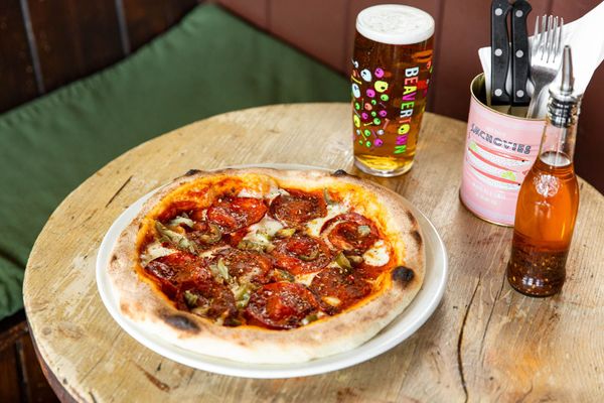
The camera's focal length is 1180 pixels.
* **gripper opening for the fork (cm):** 3
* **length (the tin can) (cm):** 14
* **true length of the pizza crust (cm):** 25
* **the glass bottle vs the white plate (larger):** white plate
